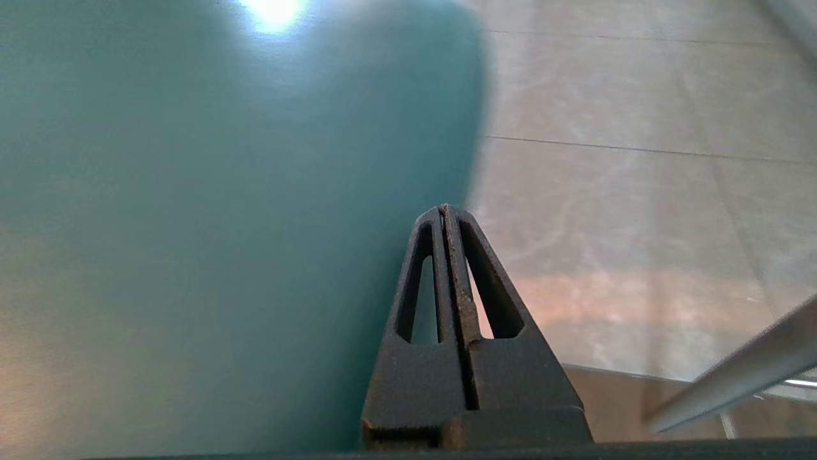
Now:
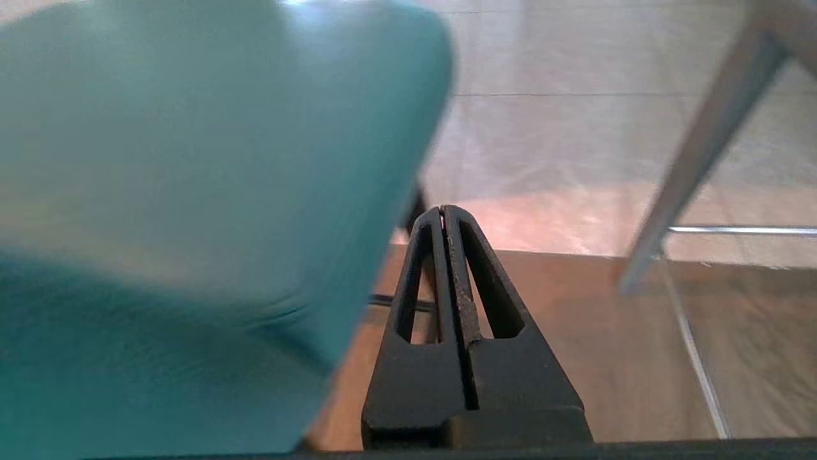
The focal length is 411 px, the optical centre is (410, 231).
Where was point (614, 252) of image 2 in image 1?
[643, 368]
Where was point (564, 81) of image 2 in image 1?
[583, 127]
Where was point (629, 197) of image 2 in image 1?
[660, 291]
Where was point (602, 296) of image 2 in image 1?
[630, 433]
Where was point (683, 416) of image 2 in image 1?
out of view
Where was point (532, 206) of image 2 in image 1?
[544, 293]
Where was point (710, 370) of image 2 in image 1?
out of view
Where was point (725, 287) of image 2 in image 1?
[784, 432]
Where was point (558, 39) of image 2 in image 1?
[575, 73]
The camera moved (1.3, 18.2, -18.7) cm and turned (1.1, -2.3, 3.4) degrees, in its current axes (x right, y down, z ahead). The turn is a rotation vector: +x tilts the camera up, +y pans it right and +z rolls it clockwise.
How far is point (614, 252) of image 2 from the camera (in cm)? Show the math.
In image 1: (643, 368)
Lens distortion: small
Corrected for the turn = (643, 368) rotated by (-1.1, 2.3, -3.4) degrees = (675, 365)
Shift in y = 365 − 252 = 113 px
Pixels from centre = 365 − 231 = 134 px
Depth = (focal length × move down − pixels from centre × move ahead) / shift = (411 × 18.2 − 134 × (-18.7)) / 113 = (7480.2 − (-2505.8)) / 113 = 9986 / 113 = 88.4 cm
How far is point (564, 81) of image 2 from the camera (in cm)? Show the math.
In image 1: (583, 127)
Lens distortion: small
Corrected for the turn = (583, 127) rotated by (-1.1, 2.3, -3.4) degrees = (595, 123)
Shift in y = 123 − 81 = 42 px
Pixels from centre = 123 − 231 = -108 px
Depth = (focal length × move down − pixels from centre × move ahead) / shift = (411 × 18.2 − (-108) × (-18.7)) / 42 = (7480.2 − 2019.6) / 42 = 5460.6 / 42 = 130.0 cm
